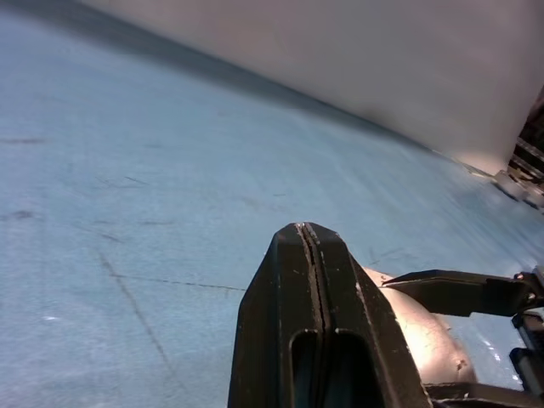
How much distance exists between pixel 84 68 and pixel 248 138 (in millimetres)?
178

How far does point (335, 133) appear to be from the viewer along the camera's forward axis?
0.556 m

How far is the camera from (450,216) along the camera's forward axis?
499mm

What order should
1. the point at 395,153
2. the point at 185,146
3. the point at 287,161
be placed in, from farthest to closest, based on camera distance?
the point at 395,153 → the point at 287,161 → the point at 185,146

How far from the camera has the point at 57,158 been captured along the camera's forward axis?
21.6cm

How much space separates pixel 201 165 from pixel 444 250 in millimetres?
289

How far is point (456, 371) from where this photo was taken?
0.524 ft

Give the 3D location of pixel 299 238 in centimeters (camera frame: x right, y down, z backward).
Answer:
(0.7, 0.9, -8.7)

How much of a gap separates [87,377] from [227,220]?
13.9 cm

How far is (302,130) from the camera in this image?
0.492 metres

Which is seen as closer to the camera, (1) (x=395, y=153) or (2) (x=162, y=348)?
(2) (x=162, y=348)

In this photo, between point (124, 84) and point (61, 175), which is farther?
point (124, 84)

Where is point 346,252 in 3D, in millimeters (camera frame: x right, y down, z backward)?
(18, 11, -82)

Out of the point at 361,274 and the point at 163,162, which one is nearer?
the point at 361,274

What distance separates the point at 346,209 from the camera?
354 millimetres

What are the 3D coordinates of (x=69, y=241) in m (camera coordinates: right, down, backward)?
(-0.107, 0.019, -0.173)

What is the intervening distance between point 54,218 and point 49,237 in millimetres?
15

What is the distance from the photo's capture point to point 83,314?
148 millimetres

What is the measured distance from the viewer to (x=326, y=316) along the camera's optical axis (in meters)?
0.065

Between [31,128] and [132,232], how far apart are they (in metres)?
0.110

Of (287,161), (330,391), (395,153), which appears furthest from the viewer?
(395,153)

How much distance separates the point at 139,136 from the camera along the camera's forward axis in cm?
28.1

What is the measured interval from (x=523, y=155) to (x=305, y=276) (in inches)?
48.64
